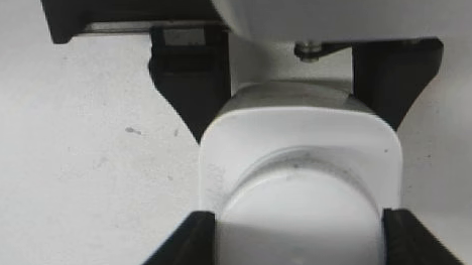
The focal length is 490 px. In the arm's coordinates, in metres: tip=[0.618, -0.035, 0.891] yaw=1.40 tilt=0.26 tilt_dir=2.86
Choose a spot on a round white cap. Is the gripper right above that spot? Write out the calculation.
Round white cap: pixel (300, 252)
Spot straight below the gripper: (300, 248)
Offset right in the picture ≈ -0.001 m
Offset up in the picture ≈ 0.005 m
Picture right, in the arm's axes = (cos(yaw), sin(yaw)) = (cos(1.40), sin(1.40)) = (0.170, 0.985)
Picture up, in the arm's axes = (-sin(yaw), cos(yaw)) = (-0.985, 0.170)
Move = offset right * picture right + offset up * picture up = -0.001 * (0.170, 0.985) + 0.005 * (-0.985, 0.170) = (-0.005, 0.000) m
Goal = tip + move = (0.618, -0.035) + (-0.005, 0.000) = (0.613, -0.035) m
Distance to move = sqrt((-0.005)^2 + 0.000^2) = 0.005 m
Lined up (within 0.02 m)? 0.005 < 0.02, so yes
